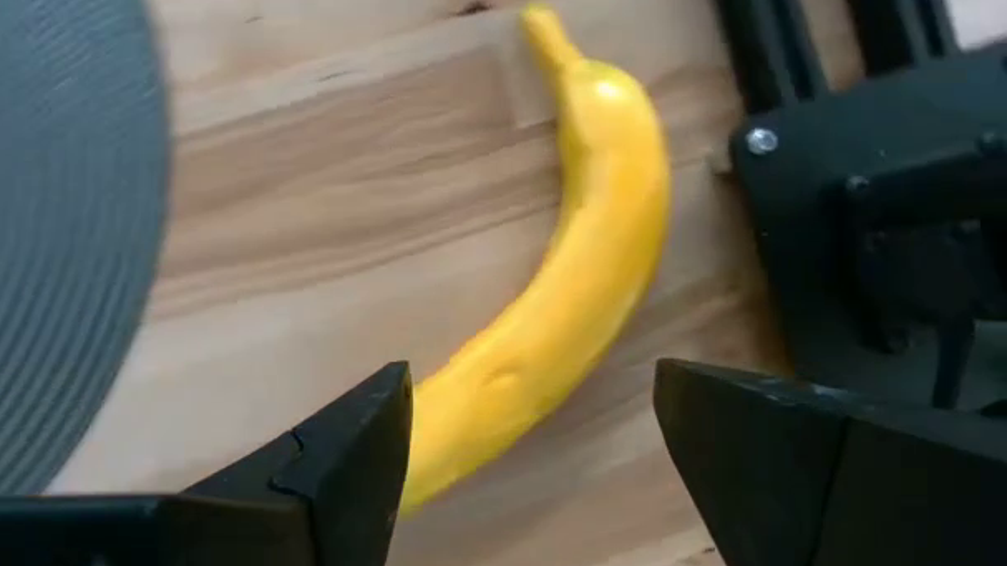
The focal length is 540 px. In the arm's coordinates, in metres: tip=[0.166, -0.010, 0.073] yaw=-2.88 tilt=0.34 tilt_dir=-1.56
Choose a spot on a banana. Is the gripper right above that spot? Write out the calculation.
Banana: pixel (506, 379)
Going straight down, the gripper lands at: (506, 345)
Error right in the image ~ 0.000 m
Error up in the image ~ -0.010 m
Image right, in the arm's axes = (cos(yaw), sin(yaw)) = (cos(-2.88), sin(-2.88)) = (-0.966, -0.259)
Image up, in the arm's axes = (-sin(yaw), cos(yaw)) = (0.259, -0.966)
Move = error right * image right + error up * image up = 0.000 * (-0.966, -0.259) + (-0.010) * (0.259, -0.966) = (-0.003, 0.010) m
Goal = tip + move = (0.166, -0.010) + (-0.003, 0.010) = (0.163, 0.000) m
Length of the move = sqrt((-0.003)**2 + 0.010**2) = 0.010 m
Lined up (within 0.02 m)? 0.010 < 0.02, so yes
